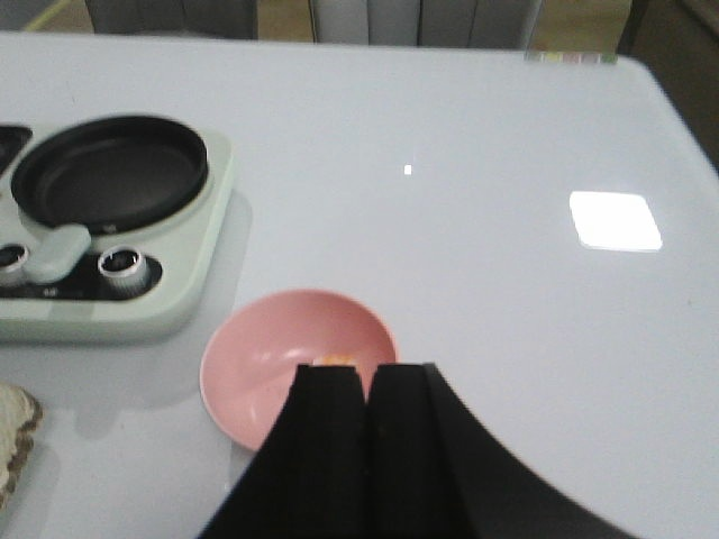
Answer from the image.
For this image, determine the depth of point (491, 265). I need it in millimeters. 528 millimeters
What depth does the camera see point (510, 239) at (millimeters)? 553 millimeters
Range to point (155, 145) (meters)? 0.555 meters
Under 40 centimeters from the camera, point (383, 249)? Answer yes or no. no
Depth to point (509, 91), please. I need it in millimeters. 758 millimeters
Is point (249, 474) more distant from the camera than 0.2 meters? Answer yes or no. no
